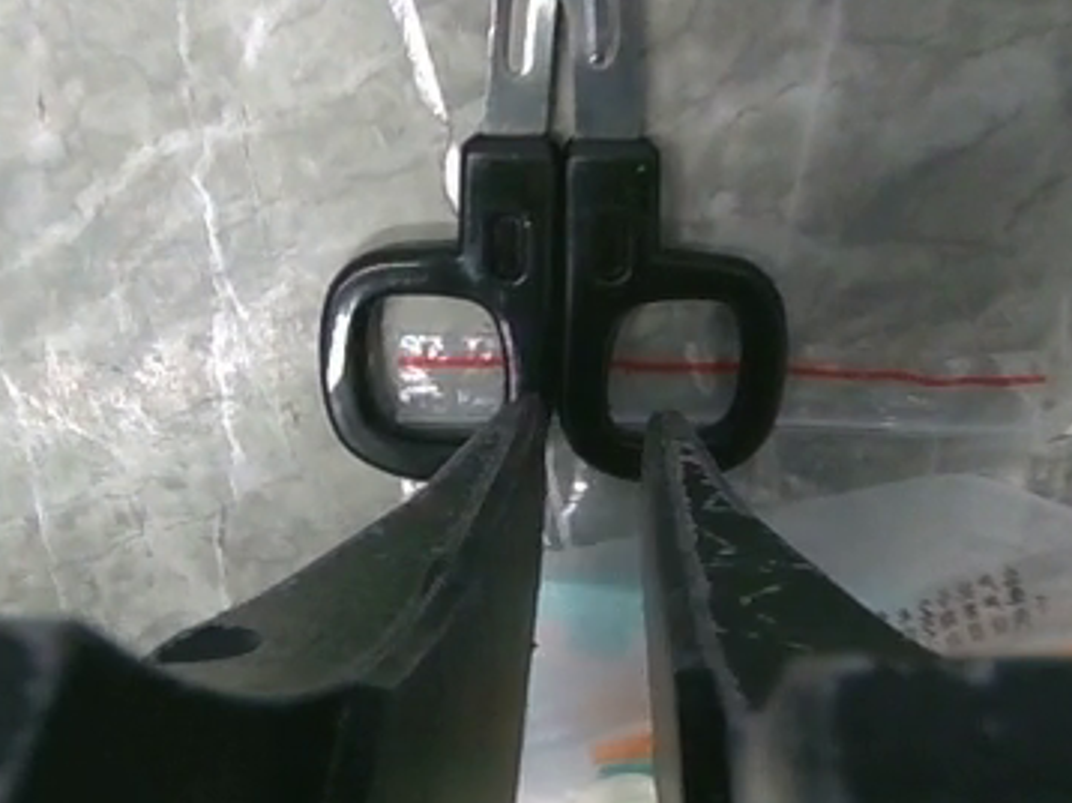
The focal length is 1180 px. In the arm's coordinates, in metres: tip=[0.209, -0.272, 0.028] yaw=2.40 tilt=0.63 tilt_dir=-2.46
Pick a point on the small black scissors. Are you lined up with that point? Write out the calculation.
Small black scissors: at (561, 253)
Where the gripper would land if lowered vertically: (589, 402)
Offset right in the picture ≈ -0.003 m
Offset up in the picture ≈ 0.021 m
Picture right, in the arm's axes = (cos(yaw), sin(yaw)) = (cos(2.40), sin(2.40)) = (-0.737, 0.675)
Picture up, in the arm's axes = (-sin(yaw), cos(yaw)) = (-0.675, -0.737)
Move = offset right * picture right + offset up * picture up = -0.003 * (-0.737, 0.675) + 0.021 * (-0.675, -0.737) = (-0.012, -0.018) m
Target = tip + move = (0.209, -0.272) + (-0.012, -0.018) = (0.197, -0.290) m
Length of the move = sqrt((-0.012)^2 + (-0.018)^2) = 0.022 m
Lined up (within 0.02 m)? 0.022 >= 0.02, so no
